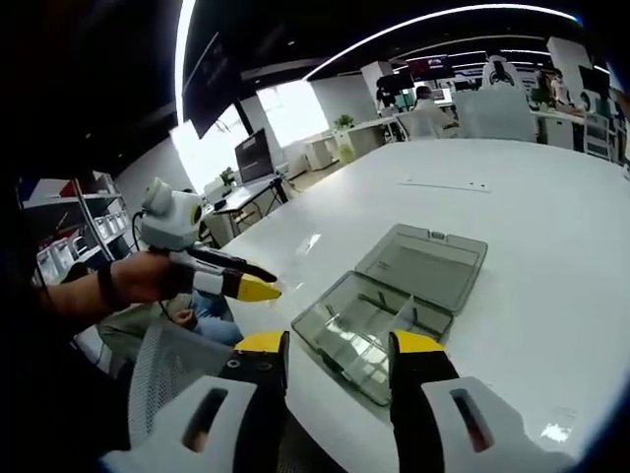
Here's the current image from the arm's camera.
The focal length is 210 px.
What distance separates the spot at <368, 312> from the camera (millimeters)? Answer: 277 mm
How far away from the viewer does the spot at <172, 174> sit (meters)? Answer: 3.050 m
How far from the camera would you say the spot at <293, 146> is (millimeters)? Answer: 4585 mm
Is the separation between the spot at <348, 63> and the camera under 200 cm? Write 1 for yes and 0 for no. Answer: 0
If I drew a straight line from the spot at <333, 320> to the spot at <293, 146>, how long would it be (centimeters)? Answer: 501.1 cm
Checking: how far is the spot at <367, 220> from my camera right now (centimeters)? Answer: 49.6 cm
